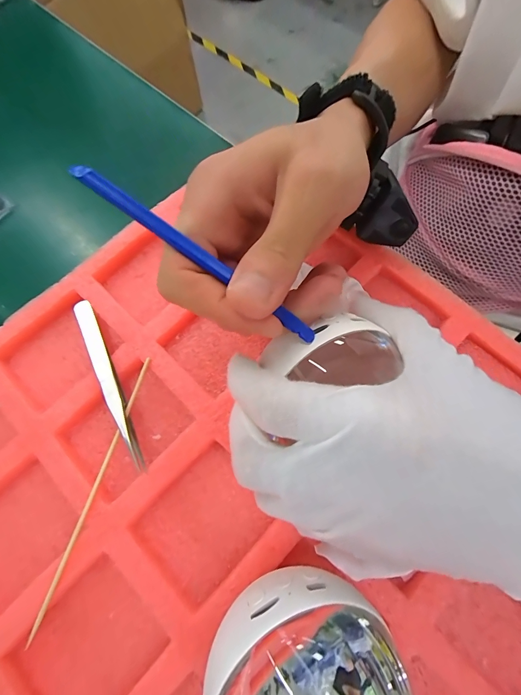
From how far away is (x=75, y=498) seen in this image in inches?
6.73

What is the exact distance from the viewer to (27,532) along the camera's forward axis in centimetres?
17.2

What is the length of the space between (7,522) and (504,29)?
0.433 metres

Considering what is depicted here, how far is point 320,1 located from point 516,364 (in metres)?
2.283

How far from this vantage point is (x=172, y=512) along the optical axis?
17.8 cm

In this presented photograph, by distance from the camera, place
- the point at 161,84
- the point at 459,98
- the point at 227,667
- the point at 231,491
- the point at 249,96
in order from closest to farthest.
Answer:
the point at 227,667, the point at 231,491, the point at 459,98, the point at 161,84, the point at 249,96

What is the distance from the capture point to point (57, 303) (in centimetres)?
21.0

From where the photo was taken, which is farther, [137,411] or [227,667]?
[137,411]

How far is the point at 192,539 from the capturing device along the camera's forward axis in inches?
6.87

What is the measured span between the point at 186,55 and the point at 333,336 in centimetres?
153.8

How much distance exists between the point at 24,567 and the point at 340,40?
6.880 feet

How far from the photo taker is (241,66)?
4.820ft

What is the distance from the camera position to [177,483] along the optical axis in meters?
0.181

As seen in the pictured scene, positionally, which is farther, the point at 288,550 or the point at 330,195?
the point at 288,550

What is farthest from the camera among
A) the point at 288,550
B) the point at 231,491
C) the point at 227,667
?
the point at 231,491

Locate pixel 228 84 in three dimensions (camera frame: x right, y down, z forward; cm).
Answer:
(-14.5, -119.4, 142.1)

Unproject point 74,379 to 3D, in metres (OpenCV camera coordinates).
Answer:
(-0.120, 0.021, 0.201)

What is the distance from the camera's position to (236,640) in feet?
0.377

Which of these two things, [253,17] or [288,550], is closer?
[288,550]

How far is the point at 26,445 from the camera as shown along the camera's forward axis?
18.0 centimetres

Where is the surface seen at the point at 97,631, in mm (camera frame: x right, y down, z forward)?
(-84, 146, 161)

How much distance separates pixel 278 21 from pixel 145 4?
873 mm

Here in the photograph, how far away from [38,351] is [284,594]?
0.662ft
